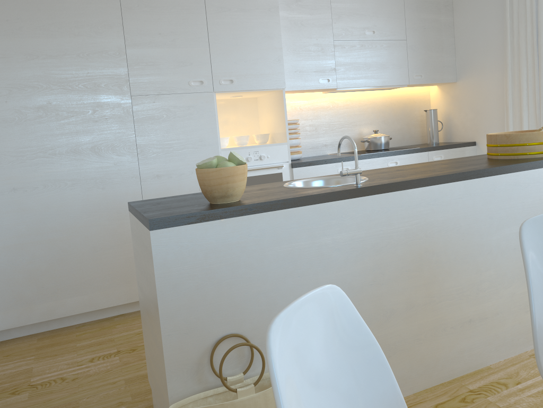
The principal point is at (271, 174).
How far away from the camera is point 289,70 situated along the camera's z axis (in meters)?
3.97

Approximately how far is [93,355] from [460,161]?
241 cm

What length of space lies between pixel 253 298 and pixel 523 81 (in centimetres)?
333

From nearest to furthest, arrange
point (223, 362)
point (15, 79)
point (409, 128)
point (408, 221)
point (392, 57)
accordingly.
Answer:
1. point (223, 362)
2. point (408, 221)
3. point (15, 79)
4. point (392, 57)
5. point (409, 128)

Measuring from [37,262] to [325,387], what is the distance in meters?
2.78

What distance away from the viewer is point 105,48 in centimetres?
320

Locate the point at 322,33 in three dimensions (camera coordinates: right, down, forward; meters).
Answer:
(0.45, -1.23, 4.08)

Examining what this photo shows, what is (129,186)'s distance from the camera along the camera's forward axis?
3300 millimetres

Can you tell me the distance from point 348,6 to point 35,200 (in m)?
2.99

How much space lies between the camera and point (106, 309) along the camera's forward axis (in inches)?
132

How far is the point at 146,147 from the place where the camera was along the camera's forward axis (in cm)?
334

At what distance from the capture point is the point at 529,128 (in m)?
3.94

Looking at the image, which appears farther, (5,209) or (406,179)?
(5,209)

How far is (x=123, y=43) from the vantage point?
10.6 feet

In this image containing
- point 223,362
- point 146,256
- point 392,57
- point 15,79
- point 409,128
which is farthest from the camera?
point 409,128

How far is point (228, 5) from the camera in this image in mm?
3529

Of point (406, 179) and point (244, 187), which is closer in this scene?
point (244, 187)

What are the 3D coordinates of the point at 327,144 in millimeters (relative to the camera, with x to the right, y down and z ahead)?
(553, -294, 4598)

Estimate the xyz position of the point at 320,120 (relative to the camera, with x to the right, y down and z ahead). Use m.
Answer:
(0.47, -0.52, 4.55)

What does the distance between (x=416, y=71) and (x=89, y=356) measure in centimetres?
365

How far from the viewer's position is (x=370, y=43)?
4288 mm

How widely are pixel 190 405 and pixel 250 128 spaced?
2890 millimetres

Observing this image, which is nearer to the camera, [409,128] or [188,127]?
[188,127]
